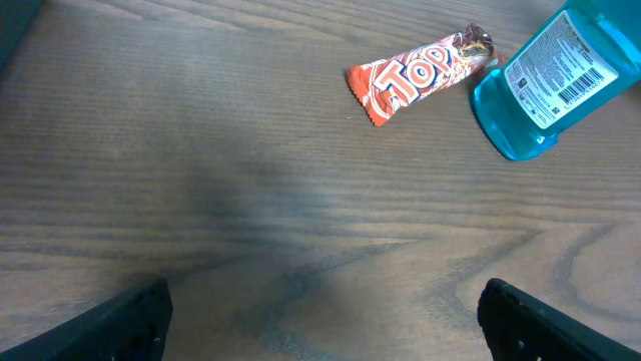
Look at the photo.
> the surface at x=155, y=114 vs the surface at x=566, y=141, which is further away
the surface at x=566, y=141
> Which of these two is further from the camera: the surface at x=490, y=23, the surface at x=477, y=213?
the surface at x=490, y=23
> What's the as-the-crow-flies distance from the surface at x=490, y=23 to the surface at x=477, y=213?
0.248 m
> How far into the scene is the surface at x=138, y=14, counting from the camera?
0.239 m
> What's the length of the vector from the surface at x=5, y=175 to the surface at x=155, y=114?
0.081 m
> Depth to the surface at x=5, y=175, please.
0.168 m
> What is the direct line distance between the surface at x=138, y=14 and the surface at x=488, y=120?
0.287 m
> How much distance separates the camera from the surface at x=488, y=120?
0.272 m
